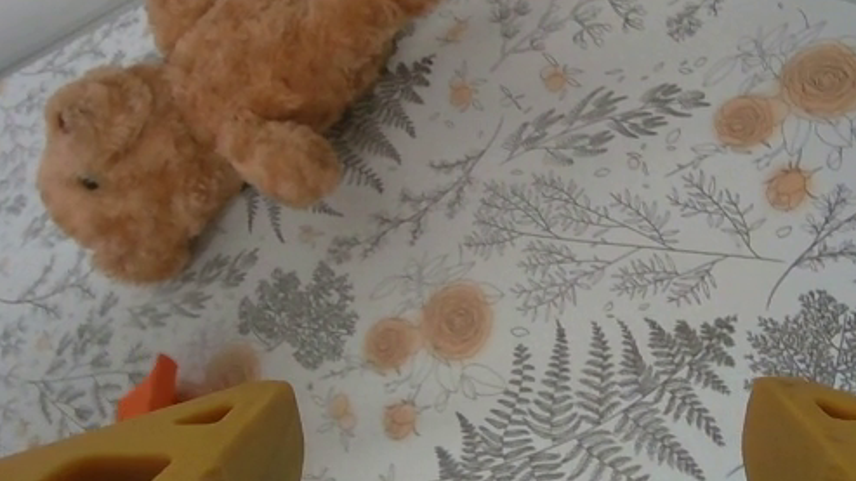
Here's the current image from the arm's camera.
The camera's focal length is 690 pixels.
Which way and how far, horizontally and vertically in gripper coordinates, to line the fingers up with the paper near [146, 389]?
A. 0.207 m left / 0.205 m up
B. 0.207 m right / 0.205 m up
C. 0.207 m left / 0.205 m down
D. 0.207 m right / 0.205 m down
C
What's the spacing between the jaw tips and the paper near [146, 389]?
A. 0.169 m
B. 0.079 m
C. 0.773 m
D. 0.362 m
D
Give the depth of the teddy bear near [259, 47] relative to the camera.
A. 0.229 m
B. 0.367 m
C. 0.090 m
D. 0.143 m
B
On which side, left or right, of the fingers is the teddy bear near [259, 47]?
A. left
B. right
A
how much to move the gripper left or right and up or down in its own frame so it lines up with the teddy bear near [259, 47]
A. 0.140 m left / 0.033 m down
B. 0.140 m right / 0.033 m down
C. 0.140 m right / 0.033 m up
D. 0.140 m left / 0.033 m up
A
